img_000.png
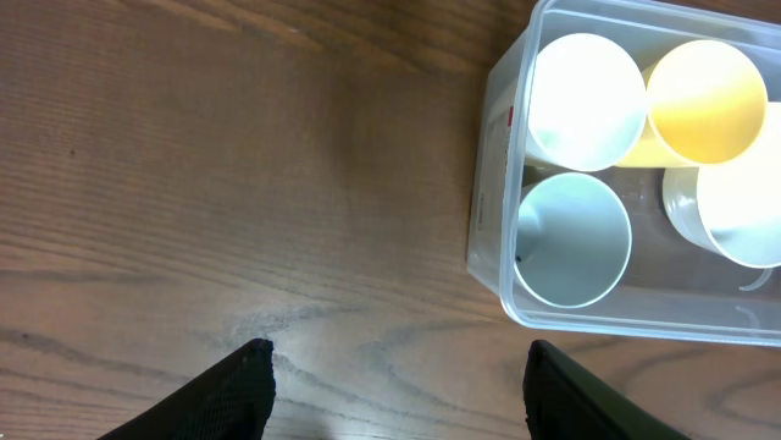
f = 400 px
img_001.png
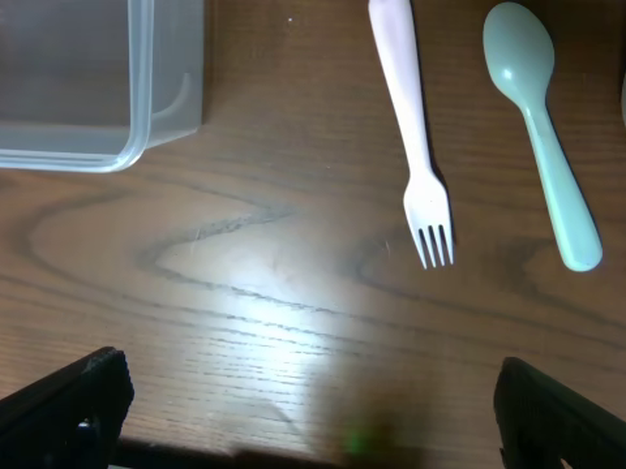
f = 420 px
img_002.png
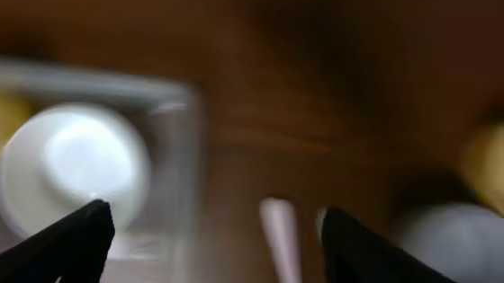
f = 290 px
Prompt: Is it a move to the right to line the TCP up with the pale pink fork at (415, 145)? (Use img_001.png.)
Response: yes

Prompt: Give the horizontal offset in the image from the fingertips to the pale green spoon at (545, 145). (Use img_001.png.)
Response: right by 13.3 cm

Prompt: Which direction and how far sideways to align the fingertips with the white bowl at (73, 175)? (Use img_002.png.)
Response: left by 14.0 cm

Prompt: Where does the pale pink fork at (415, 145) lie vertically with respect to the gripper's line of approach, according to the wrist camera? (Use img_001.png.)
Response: up by 1.6 cm

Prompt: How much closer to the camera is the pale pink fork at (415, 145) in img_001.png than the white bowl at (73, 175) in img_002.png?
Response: 4.7 cm

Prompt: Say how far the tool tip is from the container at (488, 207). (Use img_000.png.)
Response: about 17.2 cm

